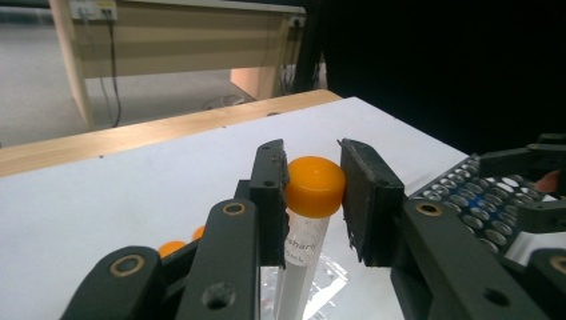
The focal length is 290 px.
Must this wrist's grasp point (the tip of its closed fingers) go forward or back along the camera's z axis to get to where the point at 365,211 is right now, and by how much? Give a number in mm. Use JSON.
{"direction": "back", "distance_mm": 31}

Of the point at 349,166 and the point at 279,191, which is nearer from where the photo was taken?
the point at 279,191

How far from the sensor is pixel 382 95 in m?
1.38

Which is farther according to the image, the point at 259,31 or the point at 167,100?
the point at 167,100

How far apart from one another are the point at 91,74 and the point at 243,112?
1160 mm

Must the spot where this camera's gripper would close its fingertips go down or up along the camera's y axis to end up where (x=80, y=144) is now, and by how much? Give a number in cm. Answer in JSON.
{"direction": "up", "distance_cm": 2.6}

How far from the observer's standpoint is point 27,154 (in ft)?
1.34

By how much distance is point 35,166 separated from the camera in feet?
1.29

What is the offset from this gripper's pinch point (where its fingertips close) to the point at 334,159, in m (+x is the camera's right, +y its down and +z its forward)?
(0.079, -0.003, 0.389)

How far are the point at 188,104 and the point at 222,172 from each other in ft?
5.73

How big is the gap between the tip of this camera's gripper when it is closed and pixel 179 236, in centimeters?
25.4

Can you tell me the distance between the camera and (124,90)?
6.667ft

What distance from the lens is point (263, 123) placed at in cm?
56.1

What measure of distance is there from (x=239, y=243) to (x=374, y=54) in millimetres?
1472

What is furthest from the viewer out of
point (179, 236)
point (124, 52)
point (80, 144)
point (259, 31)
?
point (259, 31)

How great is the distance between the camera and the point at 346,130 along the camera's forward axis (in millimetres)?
601

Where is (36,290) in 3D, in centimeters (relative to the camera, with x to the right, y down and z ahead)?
(-21.1, 11.2, 24.7)

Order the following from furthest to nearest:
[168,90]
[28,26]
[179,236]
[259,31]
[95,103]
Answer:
[28,26] > [168,90] > [259,31] > [95,103] > [179,236]

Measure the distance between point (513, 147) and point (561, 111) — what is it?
0.17 metres

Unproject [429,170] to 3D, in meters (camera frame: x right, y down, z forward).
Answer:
(0.266, 0.018, 0.525)

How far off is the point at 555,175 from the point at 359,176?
0.907 feet

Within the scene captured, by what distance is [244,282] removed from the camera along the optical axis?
0.05 meters

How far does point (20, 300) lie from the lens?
0.785ft

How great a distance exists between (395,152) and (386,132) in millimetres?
77

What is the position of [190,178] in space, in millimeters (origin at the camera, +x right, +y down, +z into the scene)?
(-127, 25, 399)

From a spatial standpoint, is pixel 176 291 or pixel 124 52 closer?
pixel 176 291

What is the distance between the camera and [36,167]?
0.39 meters
